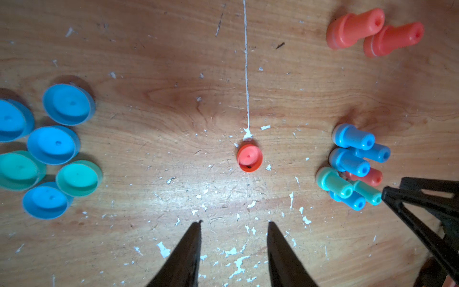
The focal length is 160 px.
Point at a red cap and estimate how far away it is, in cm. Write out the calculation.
Pixel: (249, 157)
Edge pixels: (244, 145), (256, 170)
Apparent size = √((256 − 244)² + (170 − 145)²) = 28 px
Real size ≈ 2.9 cm
Depth = focal length × real size ÷ apparent size = 160 × 2.9 ÷ 28 = 16.6 cm
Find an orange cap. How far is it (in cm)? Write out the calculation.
Pixel: (352, 27)
Edge pixels: (348, 13), (360, 38)
Apparent size = √((360 − 348)² + (38 − 13)²) = 28 px
Real size ≈ 2.5 cm
Depth = focal length × real size ÷ apparent size = 160 × 2.5 ÷ 28 = 14.3 cm
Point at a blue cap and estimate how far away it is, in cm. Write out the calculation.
Pixel: (69, 105)
Edge pixels: (63, 124), (74, 86)
Apparent size = √((74 − 63)² + (124 − 86)²) = 40 px
Real size ≈ 2.7 cm
Depth = focal length × real size ÷ apparent size = 160 × 2.7 ÷ 40 = 10.8 cm
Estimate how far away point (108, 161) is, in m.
0.132
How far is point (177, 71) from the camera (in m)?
0.131
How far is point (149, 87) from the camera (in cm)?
12.8
